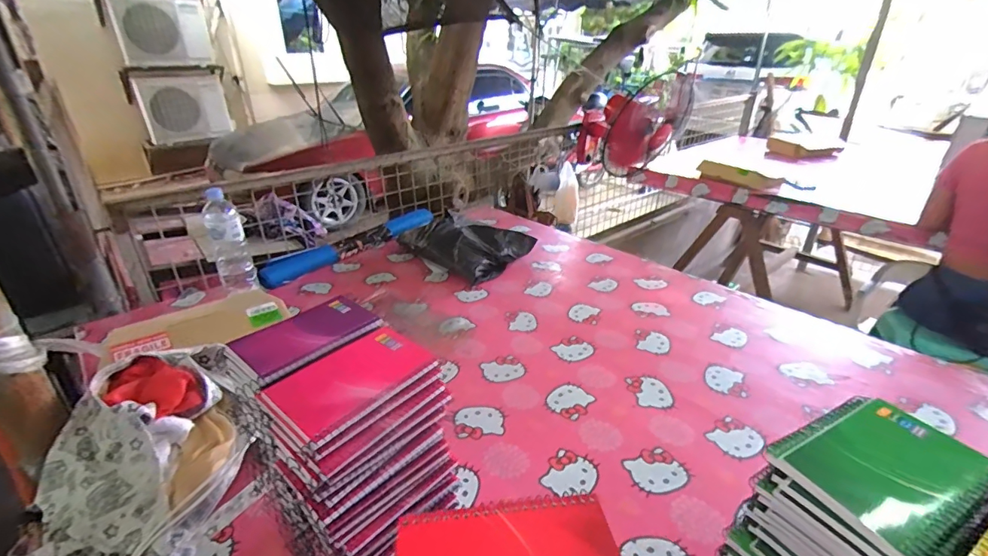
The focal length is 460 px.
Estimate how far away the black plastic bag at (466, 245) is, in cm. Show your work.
Edge pixels: (397, 239), (537, 240)
True span ≈ 39.4 cm
Span in the image = √((537 − 397)² + (240 − 239)²) = 140 px
Distance from the camera = focal length × true span ÷ span in the image = 460 × 39.4 ÷ 140 = 129.5 cm
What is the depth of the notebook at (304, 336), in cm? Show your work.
Edge pixels: (245, 365), (363, 307)
True span ≈ 13.5 cm
Span in the image = √((363 − 245)² + (365 − 307)²) = 131 px
Distance from the camera = focal length × true span ÷ span in the image = 460 × 13.5 ÷ 131 = 47.4 cm
